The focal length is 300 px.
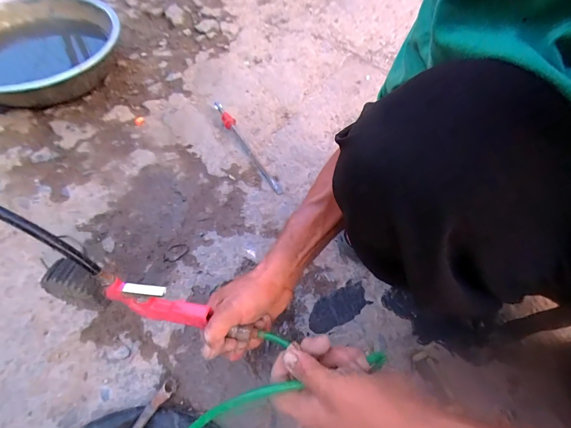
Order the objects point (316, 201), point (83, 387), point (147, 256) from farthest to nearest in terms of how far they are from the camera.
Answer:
point (147, 256) → point (83, 387) → point (316, 201)

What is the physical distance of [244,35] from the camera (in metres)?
0.88

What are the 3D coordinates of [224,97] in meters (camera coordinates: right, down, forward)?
(-0.152, -0.288, 0.739)

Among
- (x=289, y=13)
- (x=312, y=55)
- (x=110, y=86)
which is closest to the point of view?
(x=110, y=86)

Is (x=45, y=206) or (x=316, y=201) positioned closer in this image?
(x=316, y=201)

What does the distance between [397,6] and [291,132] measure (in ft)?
2.35

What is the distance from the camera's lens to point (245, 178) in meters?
0.62

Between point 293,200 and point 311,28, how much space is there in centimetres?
63.8

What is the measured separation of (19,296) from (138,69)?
600mm

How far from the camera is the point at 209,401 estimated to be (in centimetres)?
40.8

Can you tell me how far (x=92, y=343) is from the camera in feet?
1.46

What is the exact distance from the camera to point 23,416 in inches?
15.55

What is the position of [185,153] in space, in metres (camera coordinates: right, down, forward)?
(-0.216, -0.131, 0.646)

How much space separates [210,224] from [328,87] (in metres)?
0.48

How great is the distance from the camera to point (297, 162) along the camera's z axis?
0.64 m

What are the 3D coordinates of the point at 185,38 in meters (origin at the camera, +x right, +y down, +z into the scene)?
(-0.300, -0.525, 0.893)

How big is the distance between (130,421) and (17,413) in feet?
0.52

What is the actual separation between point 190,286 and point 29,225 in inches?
9.86

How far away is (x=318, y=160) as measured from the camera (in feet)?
2.10

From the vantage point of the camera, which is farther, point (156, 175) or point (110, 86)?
point (110, 86)

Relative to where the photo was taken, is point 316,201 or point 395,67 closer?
point 395,67

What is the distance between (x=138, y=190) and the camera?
582 mm

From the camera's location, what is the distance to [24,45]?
82.1 cm
